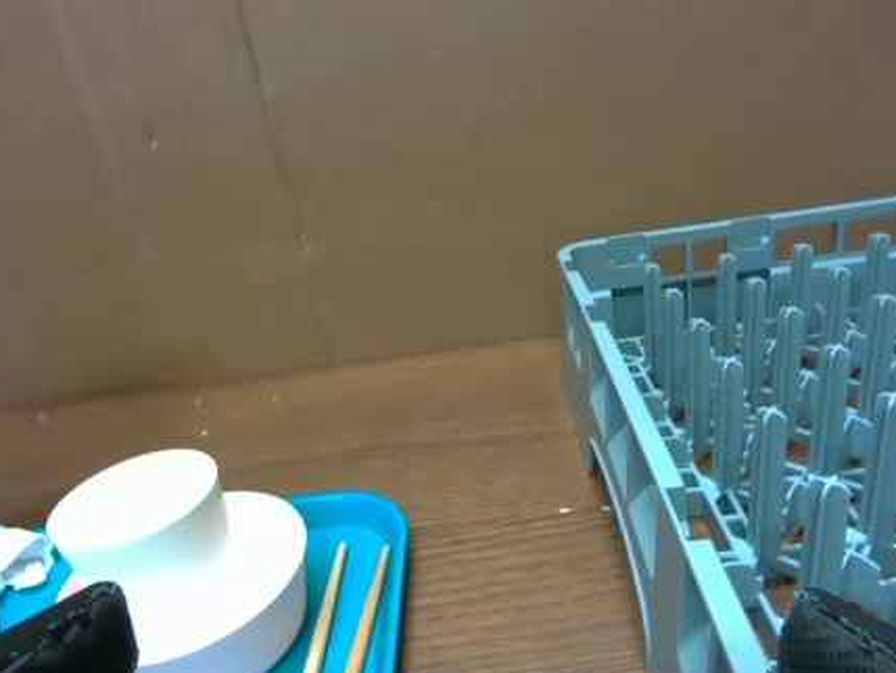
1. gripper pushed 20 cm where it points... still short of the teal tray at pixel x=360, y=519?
Yes
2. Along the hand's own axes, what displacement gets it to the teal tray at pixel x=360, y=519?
Left by 2.3 in, then down by 7.1 in, then forward by 10.4 in
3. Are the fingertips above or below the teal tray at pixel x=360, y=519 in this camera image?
Below
